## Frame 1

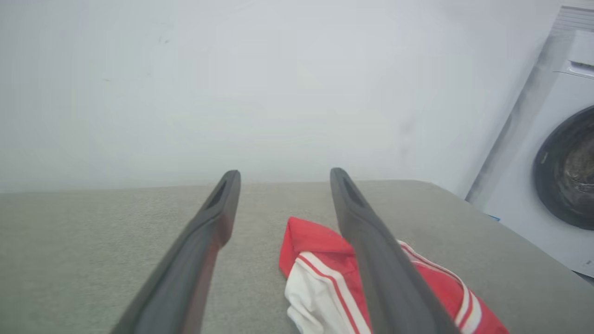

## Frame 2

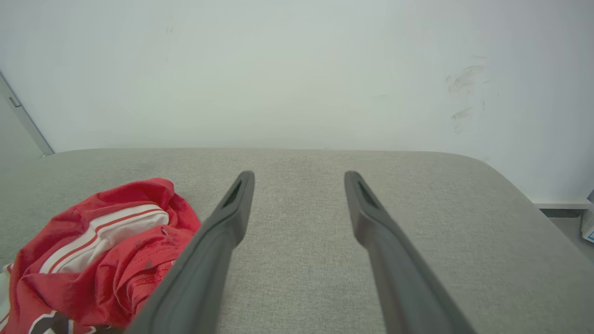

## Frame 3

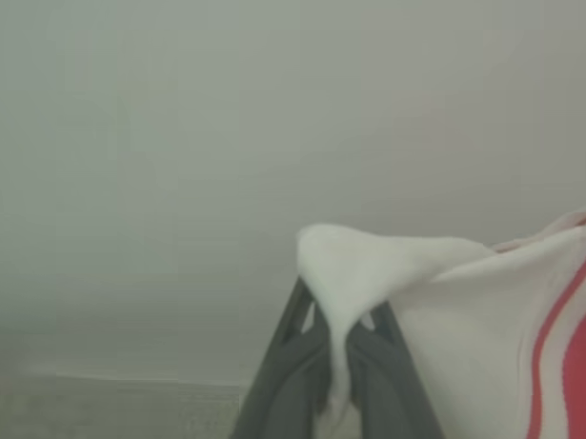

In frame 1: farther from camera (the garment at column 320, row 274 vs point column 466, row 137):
Point column 466, row 137
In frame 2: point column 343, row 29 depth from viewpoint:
0.527 m
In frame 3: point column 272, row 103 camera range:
0.307 m
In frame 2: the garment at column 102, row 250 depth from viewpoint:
0.216 m
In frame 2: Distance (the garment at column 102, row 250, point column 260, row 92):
0.508 m
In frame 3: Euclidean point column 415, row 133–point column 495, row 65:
0.065 m
